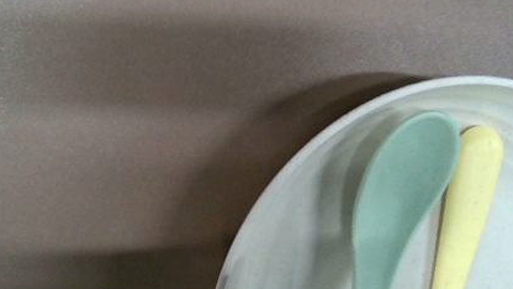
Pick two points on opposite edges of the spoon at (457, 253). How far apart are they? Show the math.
Actual size ≈ 1.6 cm
Edge pixels: (437, 249), (473, 257)
Size in the image = √((473 − 437)² + (257 − 249)²) = 37 px
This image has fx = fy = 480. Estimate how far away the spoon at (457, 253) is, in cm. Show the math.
Depth = focal length × actual size / size in the image = 480 × 1.6 / 37 = 20.8 cm
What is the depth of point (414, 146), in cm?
18.0
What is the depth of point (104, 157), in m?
0.170
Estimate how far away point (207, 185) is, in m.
0.183
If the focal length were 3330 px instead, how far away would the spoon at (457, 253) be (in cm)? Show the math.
Depth = focal length × actual size / size in the image = 3330 × 1.6 / 37 = 144.0 cm
